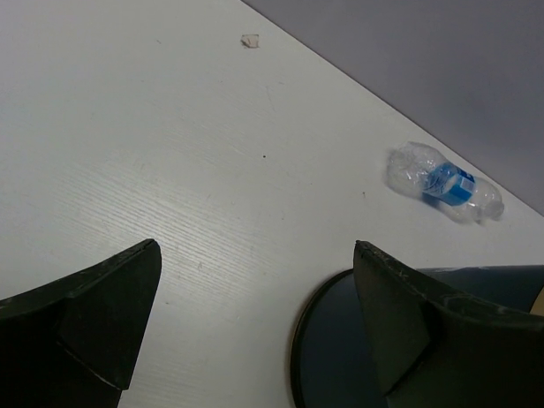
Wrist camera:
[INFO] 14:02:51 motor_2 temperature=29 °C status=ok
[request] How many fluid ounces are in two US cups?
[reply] Two US cups hold 16 US fluid ounces.
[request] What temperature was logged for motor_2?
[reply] 29 °C
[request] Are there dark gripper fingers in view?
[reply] Yes, two dark gripper fingers are visible.
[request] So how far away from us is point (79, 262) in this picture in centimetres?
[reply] 33cm.
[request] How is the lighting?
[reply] The lighting is fairly dim, with a soft sheen on the pale surface.
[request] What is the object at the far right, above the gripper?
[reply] It is a crumpled clear plastic bottle with a blue label.
